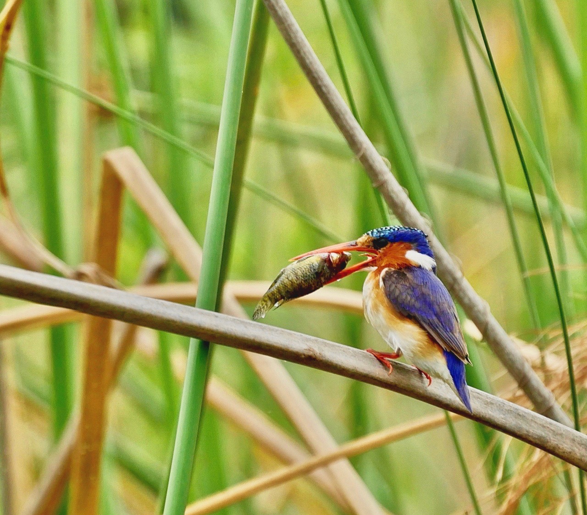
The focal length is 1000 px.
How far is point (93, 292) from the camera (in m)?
0.267
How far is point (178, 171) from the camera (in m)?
0.490
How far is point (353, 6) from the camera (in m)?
0.335
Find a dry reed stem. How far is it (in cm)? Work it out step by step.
Pixel: (233, 308)
Edges: (115, 150), (371, 511)
Size in the image = sqrt((371 - 115)**2 + (511 - 150)**2) = 443 px
True size ~ 21.0 cm
Distance = focal length * true size / size in the image = 1000 * 21.0 / 443 = 47.4 cm
